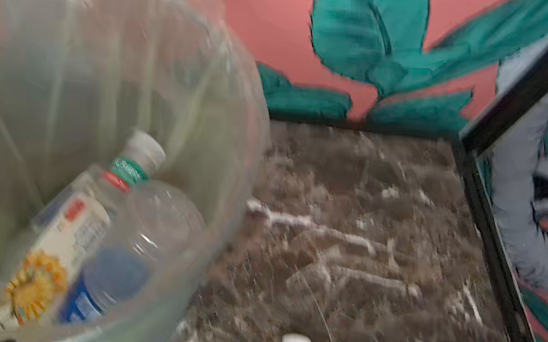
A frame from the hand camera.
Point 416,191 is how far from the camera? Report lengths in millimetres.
around 624 millimetres

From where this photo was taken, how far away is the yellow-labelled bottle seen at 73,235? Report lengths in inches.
around 13.7 inches

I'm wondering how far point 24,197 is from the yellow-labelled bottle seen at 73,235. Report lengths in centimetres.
around 12.8 centimetres

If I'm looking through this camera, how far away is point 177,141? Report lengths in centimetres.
around 39.0 centimetres

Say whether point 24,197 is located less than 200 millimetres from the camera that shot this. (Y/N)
N

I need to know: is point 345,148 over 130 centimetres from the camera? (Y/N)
N

